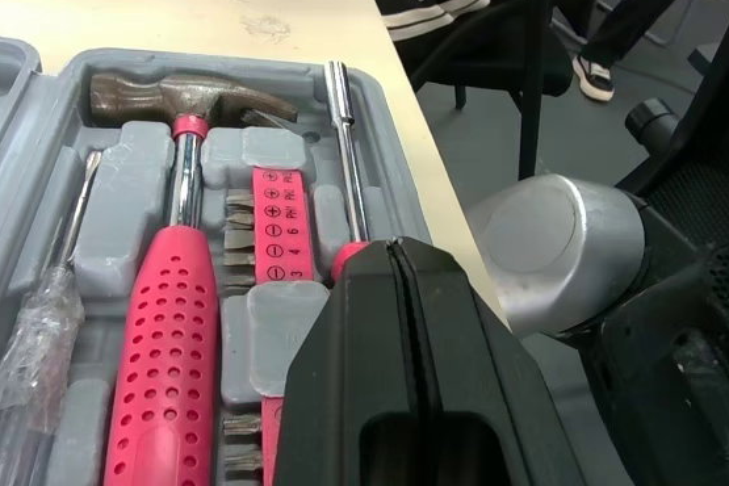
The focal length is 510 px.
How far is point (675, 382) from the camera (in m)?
0.194
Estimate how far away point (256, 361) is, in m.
0.119
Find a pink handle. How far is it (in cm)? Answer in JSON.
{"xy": [158, 476], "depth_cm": 9.9}
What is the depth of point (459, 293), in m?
0.073
